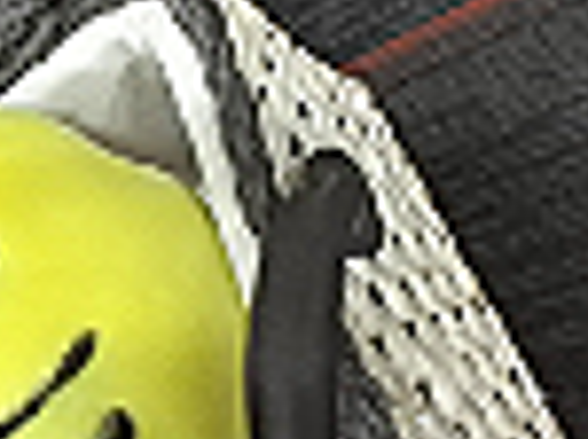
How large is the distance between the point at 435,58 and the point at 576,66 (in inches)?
2.22

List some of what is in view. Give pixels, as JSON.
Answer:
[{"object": "yellow plush toy", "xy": [43, 395]}]

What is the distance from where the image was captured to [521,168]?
31.4 centimetres

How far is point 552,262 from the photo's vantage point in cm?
30.9

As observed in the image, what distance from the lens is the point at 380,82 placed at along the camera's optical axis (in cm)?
33.7

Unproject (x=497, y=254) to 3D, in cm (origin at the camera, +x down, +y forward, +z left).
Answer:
(1.6, 31.8, -8.7)

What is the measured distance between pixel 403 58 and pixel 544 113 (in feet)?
0.215

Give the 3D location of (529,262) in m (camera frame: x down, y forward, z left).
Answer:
(0.019, 0.313, -0.098)

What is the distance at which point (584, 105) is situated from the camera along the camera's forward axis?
0.305 m

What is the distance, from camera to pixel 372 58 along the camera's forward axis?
339mm

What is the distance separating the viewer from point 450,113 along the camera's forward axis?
32.5 centimetres

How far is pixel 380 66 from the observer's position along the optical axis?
1.105 ft

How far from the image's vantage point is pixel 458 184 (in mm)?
324
